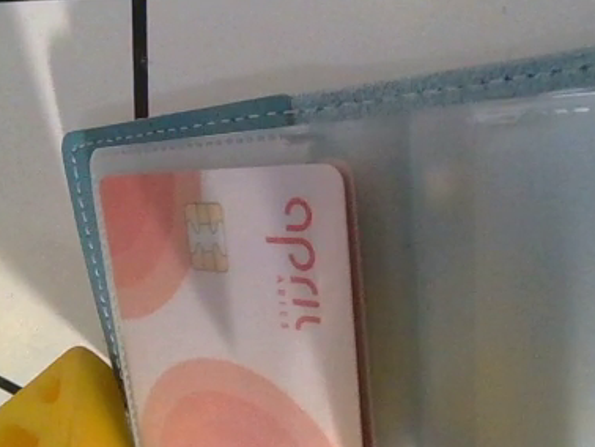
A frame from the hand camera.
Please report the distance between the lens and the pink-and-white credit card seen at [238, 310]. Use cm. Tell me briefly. It's about 9.7cm away.
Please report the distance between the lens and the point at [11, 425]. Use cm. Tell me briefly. It's about 11.3cm away.
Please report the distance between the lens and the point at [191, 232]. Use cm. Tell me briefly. It's about 10.1cm away.
